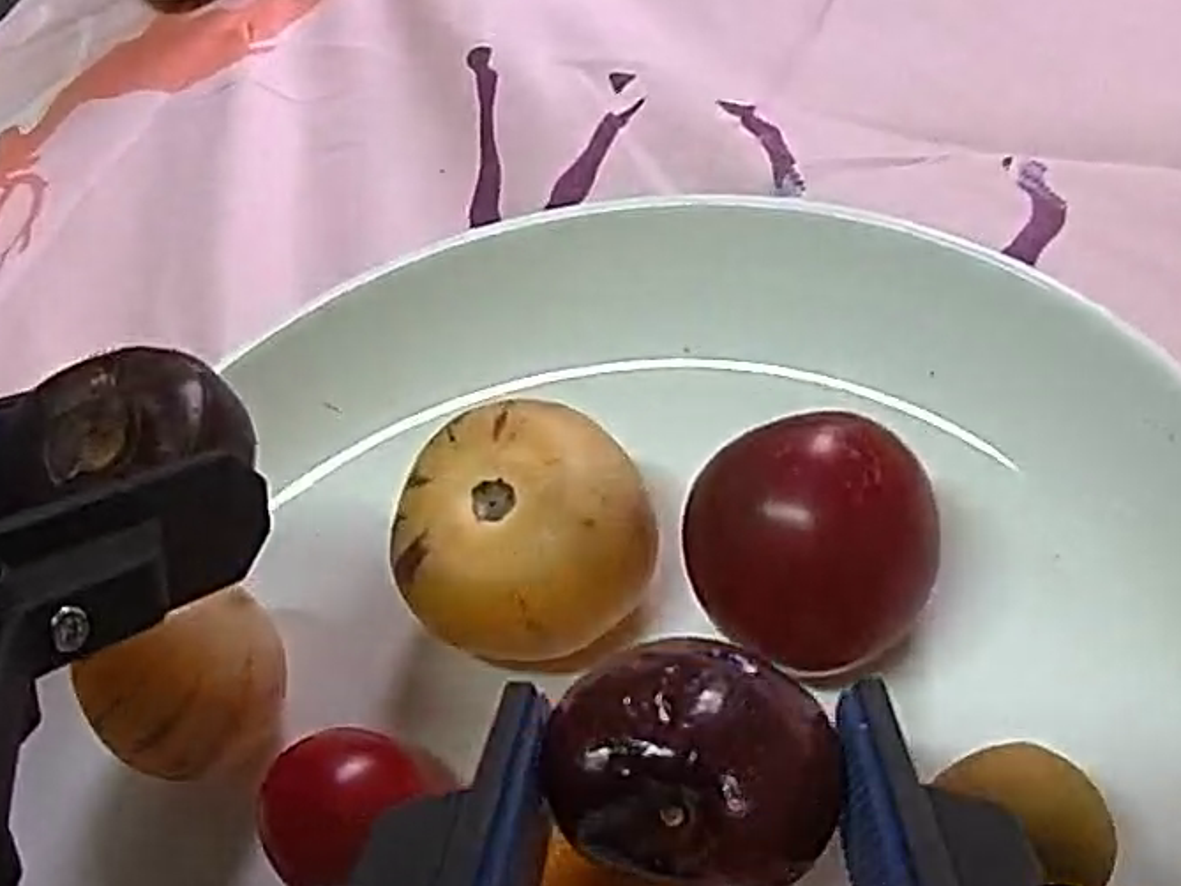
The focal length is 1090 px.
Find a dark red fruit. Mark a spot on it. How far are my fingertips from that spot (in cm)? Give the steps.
Where the fingertips would meet: pixel (709, 742), depth: about 12.9 cm
Dark red fruit: pixel (691, 765), depth: about 10.9 cm
Ahead = object depth - fingertip depth = 10.9 - 12.9 = -2.0 cm
Right of the fingertips: about -0.2 cm
Down from the fingertips: about -0.3 cm
Straight-line distance = sqrt(ahead^2 + right^2 + down^2) = sqrt((-2.0)^2 + (-0.2)^2 + (-0.3)^2) = 2.0 cm
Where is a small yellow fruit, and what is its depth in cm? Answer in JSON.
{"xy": [1044, 788], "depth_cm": 13.8}
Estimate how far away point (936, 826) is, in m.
0.090
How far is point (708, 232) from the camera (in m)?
0.210
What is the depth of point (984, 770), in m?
0.142
